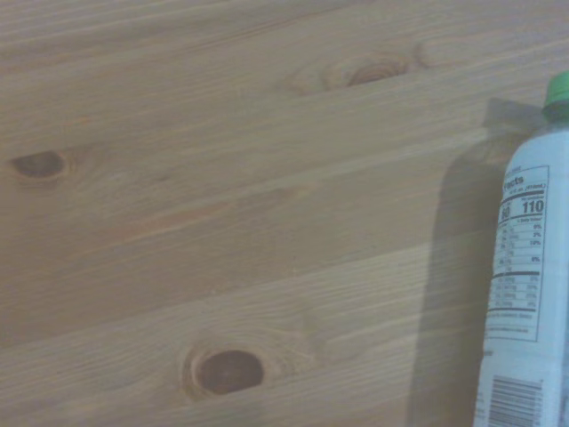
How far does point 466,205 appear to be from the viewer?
299 millimetres

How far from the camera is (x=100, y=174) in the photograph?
29.2 centimetres

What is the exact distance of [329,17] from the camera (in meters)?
0.321

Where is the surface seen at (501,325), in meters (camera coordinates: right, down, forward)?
(0.099, 0.050, 0.251)

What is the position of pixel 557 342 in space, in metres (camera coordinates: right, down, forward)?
(0.117, 0.054, 0.235)

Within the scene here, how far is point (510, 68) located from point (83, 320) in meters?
0.274

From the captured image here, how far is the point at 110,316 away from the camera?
276mm

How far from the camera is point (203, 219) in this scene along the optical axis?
290mm

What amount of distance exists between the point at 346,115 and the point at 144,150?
11.3cm

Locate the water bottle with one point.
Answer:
[529, 294]

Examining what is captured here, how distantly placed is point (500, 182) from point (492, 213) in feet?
0.060

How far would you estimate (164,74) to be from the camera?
307mm

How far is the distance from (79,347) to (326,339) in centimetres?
12.3

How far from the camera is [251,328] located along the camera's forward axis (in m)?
0.278

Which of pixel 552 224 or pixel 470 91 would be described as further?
pixel 470 91

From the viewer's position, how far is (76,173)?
0.292 m
